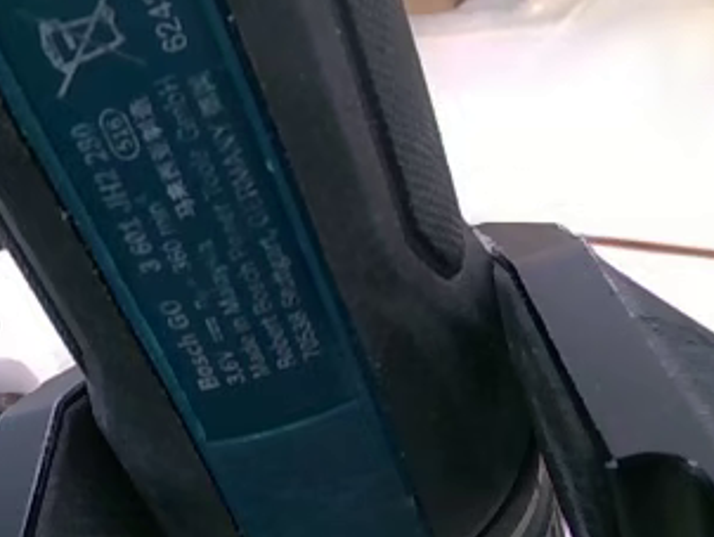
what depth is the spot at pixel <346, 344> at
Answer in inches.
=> 2.6 in
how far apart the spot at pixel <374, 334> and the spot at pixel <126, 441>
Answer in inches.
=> 0.9 in
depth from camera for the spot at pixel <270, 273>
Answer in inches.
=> 2.4 in
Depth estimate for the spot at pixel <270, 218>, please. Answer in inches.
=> 2.4 in
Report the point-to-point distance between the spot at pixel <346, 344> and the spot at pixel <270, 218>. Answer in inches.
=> 0.4 in
